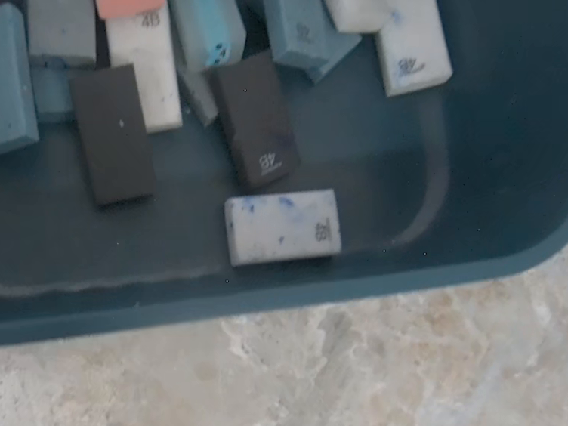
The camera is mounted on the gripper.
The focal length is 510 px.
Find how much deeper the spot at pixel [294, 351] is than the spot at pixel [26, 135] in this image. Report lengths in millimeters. 55
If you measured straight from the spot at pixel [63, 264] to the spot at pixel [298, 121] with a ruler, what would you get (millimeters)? 113
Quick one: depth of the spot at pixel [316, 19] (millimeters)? 213
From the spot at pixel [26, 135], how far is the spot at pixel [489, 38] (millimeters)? 181
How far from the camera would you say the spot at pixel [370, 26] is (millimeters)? 233
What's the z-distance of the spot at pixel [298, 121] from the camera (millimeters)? 228
